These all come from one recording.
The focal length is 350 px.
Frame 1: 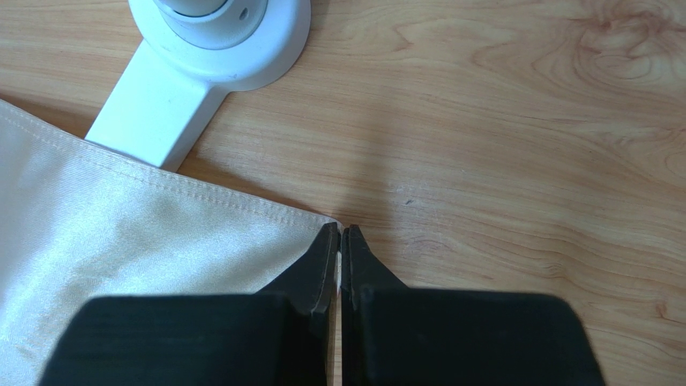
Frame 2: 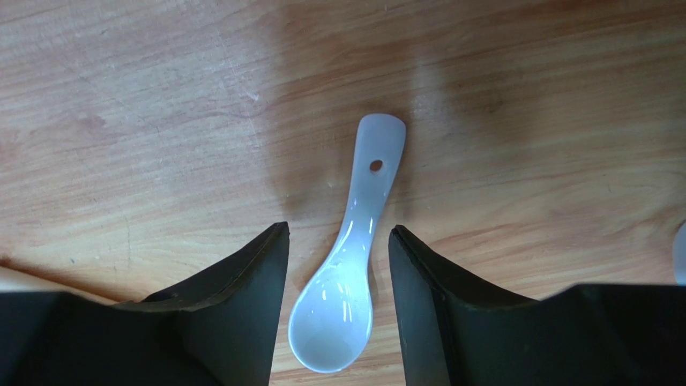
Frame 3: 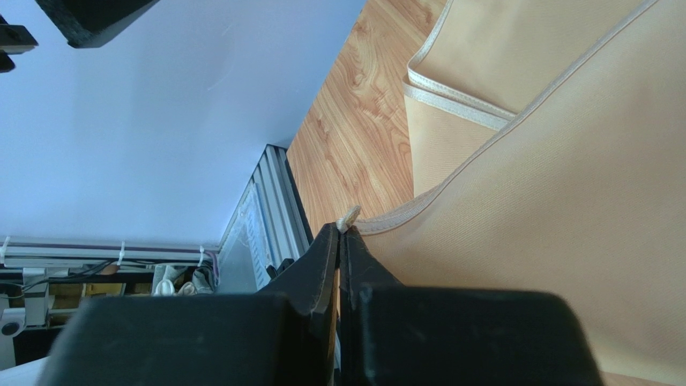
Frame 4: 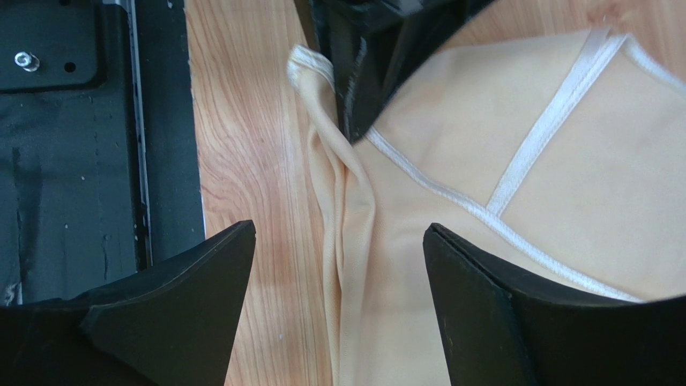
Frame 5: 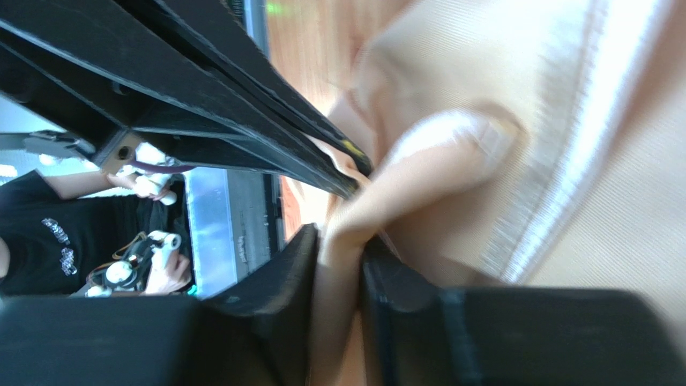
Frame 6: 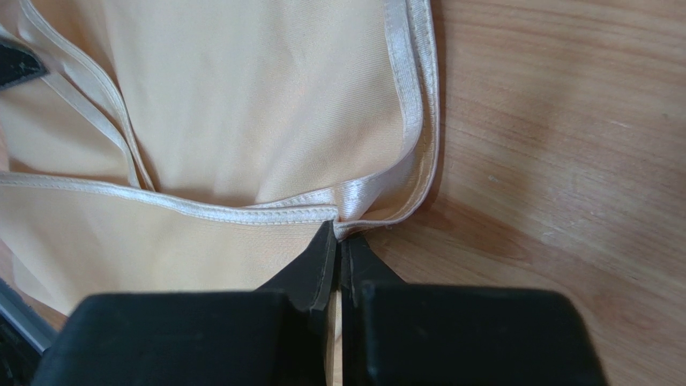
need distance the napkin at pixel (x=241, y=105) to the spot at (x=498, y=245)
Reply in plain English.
I get 12.7 cm.
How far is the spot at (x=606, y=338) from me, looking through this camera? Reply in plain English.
11.7 cm.
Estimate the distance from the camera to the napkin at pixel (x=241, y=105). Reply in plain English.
16.4 cm from the camera.
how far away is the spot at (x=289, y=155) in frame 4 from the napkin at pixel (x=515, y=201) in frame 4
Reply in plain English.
It comes to 14.8 cm.
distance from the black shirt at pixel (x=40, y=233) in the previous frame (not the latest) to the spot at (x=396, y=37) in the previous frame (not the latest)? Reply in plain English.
Best guess: 109.0 cm.
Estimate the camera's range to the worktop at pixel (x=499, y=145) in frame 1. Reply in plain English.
It's about 14.5 cm away.
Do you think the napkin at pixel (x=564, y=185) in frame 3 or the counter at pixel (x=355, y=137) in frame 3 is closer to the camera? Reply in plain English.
The napkin is nearer.
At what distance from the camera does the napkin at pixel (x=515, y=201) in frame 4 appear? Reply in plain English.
It's roughly 22.1 cm from the lens.
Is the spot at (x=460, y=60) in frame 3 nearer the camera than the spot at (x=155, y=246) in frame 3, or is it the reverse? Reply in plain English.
Going with the spot at (x=460, y=60) in frame 3.
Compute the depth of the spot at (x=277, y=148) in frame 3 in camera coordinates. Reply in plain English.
Estimated at 57.9 cm.
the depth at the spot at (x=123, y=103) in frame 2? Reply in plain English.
It's 12.4 cm away.
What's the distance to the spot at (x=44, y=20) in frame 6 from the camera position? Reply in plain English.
Its depth is about 21.8 cm.
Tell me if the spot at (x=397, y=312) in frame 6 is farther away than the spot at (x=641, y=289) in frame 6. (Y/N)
N.
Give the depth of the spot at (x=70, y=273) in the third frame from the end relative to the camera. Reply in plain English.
I'd say 19.8 cm.
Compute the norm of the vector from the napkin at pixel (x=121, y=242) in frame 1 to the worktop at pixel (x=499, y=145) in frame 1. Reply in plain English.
About 16.4 cm, straight-line.
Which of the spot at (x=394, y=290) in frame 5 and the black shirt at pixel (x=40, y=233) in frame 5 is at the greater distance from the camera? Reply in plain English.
The black shirt at pixel (x=40, y=233) in frame 5 is the farther one.
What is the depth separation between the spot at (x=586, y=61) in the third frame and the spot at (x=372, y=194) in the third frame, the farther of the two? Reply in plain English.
Something like 14.9 cm.
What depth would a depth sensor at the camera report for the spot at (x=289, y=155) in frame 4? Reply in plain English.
21.5 cm or so.
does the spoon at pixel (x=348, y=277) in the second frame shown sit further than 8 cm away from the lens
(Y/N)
Y.
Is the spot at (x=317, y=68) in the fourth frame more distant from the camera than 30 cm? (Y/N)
N.
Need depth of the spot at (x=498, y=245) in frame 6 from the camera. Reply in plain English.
That's 12.7 cm.
